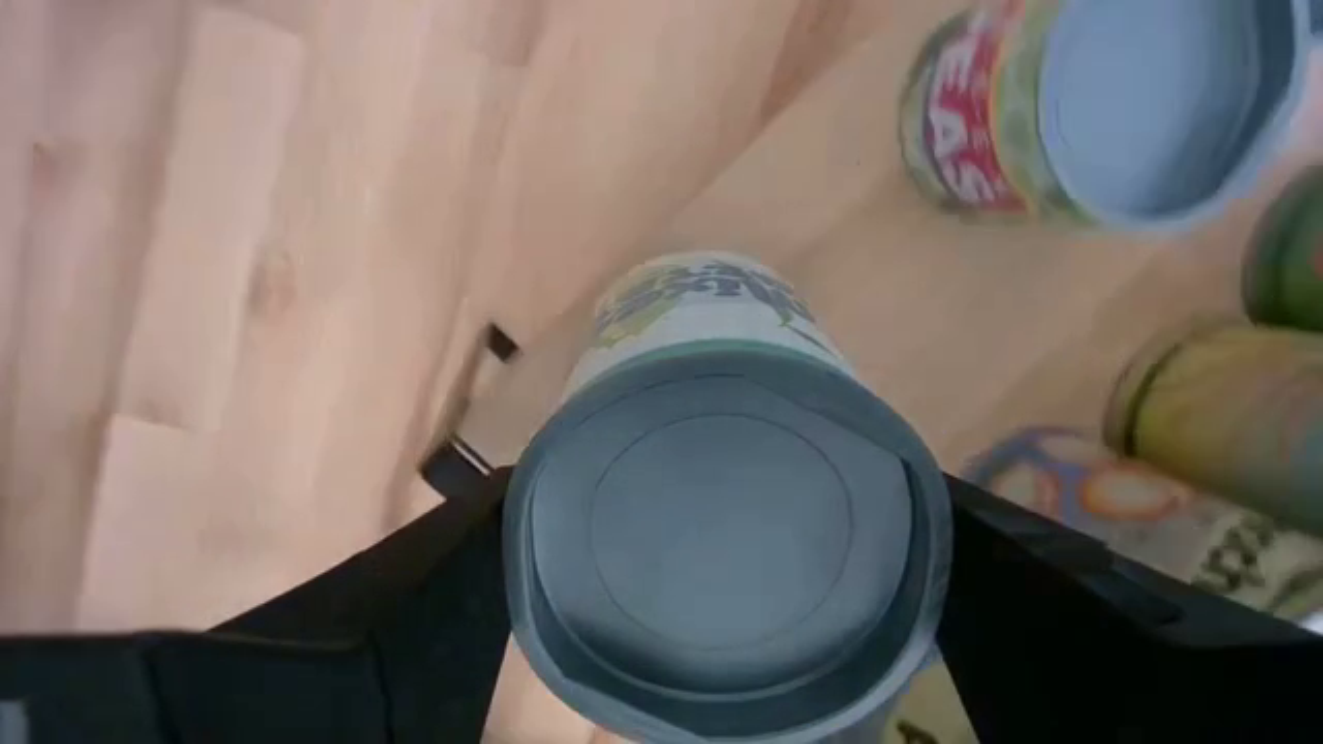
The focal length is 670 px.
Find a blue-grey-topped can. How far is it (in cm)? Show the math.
Position in the image: (728, 509)
Edge pixels: (509, 497), (945, 497)
Size in pixels = 945 − 509 = 436 px
Real size ≈ 5.8 cm
Depth = focal length × real size / size in pixels = 670 × 5.8 / 436 = 8.9 cm
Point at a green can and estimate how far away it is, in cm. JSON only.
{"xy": [1284, 259], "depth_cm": 21.1}
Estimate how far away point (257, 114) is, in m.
0.291
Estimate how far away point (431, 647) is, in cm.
6.9
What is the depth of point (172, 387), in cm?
31.1
